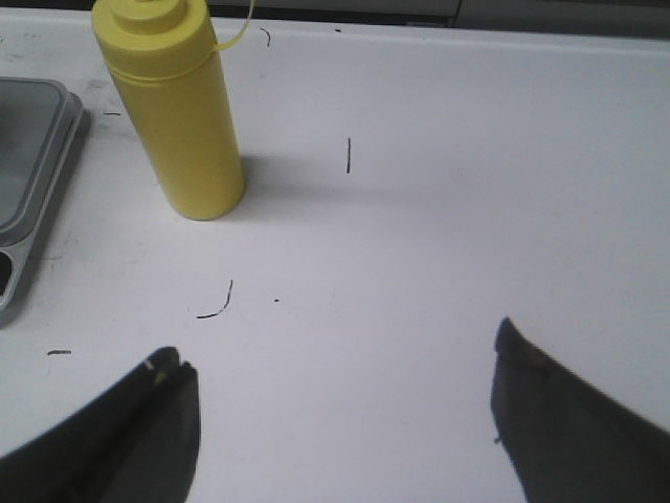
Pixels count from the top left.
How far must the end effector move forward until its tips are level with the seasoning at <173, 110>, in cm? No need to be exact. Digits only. 21
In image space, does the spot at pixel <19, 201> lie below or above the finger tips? above
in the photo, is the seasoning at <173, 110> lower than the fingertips no
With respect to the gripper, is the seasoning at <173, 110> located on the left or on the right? left
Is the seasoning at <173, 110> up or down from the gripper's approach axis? up
